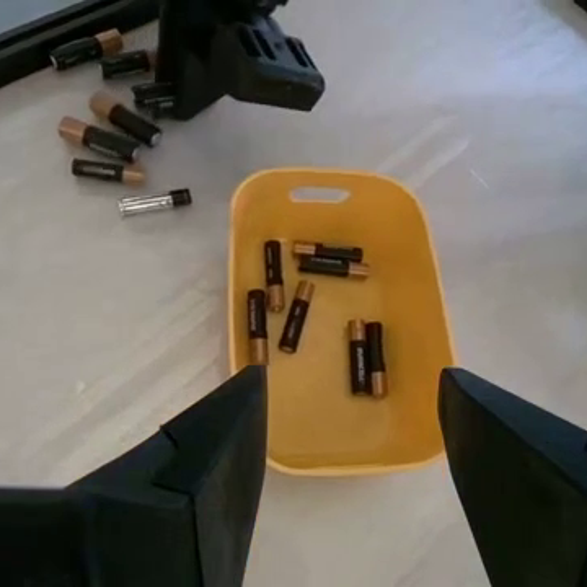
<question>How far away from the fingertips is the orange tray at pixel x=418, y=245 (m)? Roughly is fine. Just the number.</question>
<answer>0.19</answer>
